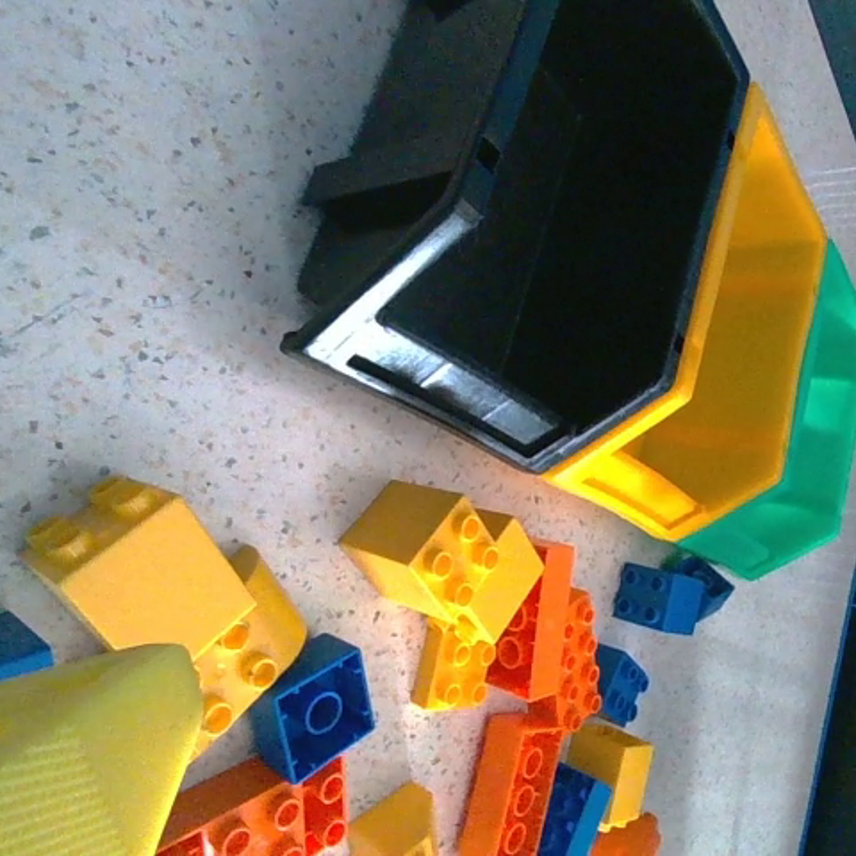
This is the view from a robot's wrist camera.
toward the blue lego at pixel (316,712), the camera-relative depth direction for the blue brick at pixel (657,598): closer
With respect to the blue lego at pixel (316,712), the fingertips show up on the right side of the frame.
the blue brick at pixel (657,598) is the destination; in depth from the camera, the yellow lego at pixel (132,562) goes farther
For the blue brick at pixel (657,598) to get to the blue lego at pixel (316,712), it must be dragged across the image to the left.
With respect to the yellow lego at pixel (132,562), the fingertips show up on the right side of the frame.
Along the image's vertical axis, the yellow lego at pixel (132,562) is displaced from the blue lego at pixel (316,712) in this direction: up.
